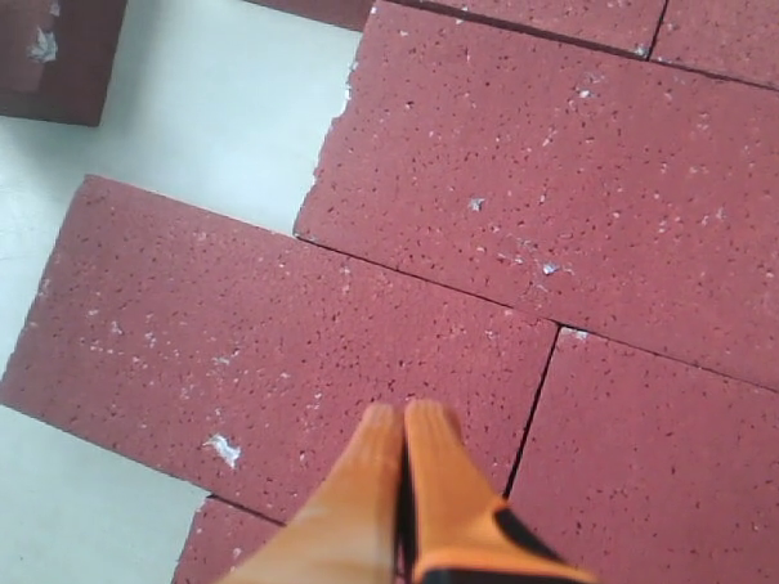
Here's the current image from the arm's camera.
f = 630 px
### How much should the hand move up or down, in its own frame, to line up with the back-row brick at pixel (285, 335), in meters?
It's 0.050 meters down.

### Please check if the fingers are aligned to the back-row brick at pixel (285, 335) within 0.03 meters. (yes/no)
no

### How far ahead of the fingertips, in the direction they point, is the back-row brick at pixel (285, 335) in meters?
About 0.159 meters, forward only.

